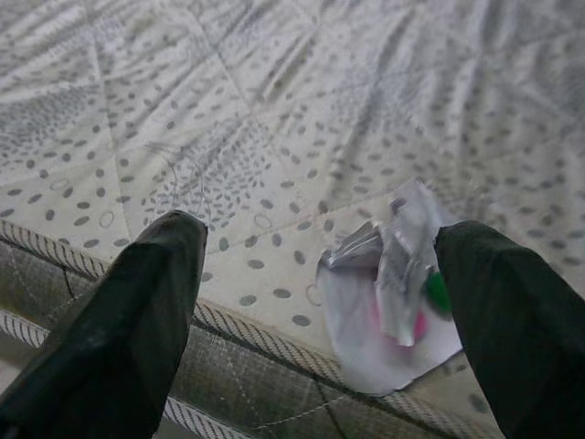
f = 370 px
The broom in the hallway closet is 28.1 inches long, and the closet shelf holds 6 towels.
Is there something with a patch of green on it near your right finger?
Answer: Yes, there is a patch of green close to my right finger.
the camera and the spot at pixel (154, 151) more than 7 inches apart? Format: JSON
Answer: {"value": true}
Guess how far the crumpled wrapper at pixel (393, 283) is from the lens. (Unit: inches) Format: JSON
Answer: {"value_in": 6.3}
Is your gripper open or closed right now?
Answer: My gripper is open, with a wide gap between its two fingers.
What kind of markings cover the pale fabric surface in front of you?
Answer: The pale fabric is covered with grey spots of various sizes.
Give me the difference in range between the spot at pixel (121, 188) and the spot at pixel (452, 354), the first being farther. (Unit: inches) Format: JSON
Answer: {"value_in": 2.7}
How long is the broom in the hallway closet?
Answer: The broom in the hallway closet is 28.1 inches long.
